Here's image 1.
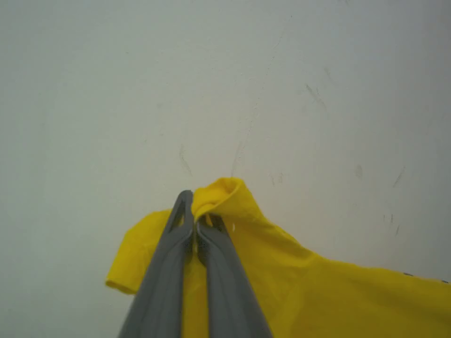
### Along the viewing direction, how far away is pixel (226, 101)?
21.7 centimeters

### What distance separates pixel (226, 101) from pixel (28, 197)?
20.4 centimeters

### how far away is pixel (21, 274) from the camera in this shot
20.5 centimeters

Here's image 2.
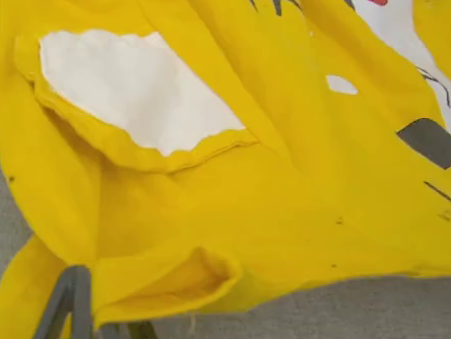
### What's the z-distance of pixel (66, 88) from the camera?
16.4 centimeters

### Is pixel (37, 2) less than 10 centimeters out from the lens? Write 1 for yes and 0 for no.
0

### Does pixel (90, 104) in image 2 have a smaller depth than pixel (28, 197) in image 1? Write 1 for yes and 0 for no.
1

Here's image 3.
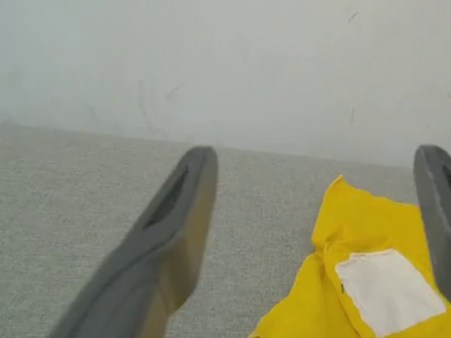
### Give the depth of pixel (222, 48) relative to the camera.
57.9 centimeters

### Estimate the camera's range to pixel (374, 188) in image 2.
21.1 centimeters

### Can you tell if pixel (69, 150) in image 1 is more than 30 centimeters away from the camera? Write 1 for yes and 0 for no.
0

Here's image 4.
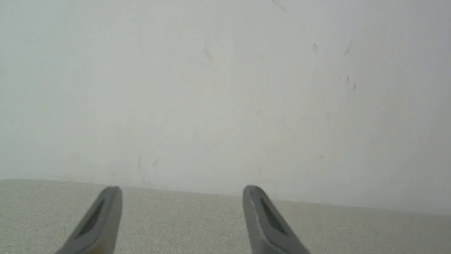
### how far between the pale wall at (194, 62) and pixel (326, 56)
25.2 centimeters

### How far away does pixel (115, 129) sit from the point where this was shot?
60.5 centimeters

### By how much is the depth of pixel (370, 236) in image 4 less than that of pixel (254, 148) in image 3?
23.2 centimeters

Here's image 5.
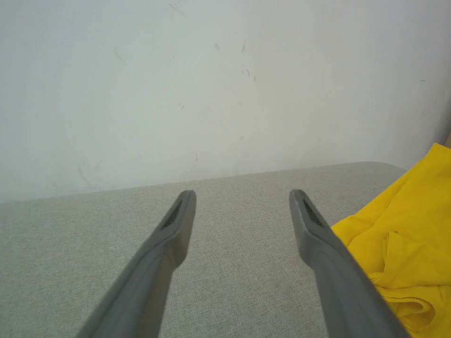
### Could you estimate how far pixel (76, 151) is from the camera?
53.6 centimeters

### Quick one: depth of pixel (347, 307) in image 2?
18.9 centimeters

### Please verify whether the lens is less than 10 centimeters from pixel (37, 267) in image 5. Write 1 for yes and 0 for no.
0

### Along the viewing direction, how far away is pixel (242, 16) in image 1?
23.6 centimeters

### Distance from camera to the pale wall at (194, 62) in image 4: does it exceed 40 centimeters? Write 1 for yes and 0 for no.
1

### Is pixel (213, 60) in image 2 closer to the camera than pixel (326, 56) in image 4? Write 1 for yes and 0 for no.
1

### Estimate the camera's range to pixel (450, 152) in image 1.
28.8 centimeters

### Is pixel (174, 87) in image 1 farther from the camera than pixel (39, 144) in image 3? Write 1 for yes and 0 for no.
0

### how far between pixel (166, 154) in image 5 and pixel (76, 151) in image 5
18.7 centimeters

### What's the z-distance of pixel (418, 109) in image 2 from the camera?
28.4 centimeters

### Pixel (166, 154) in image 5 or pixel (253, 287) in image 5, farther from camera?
pixel (166, 154) in image 5

